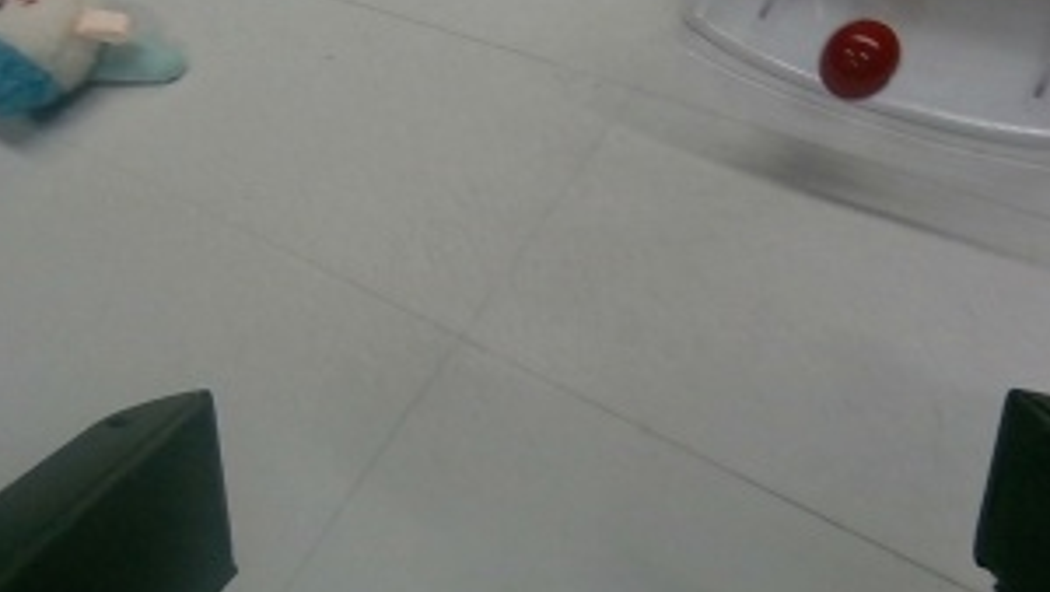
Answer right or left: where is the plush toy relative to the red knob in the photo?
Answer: left
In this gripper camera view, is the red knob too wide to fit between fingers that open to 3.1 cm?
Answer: no
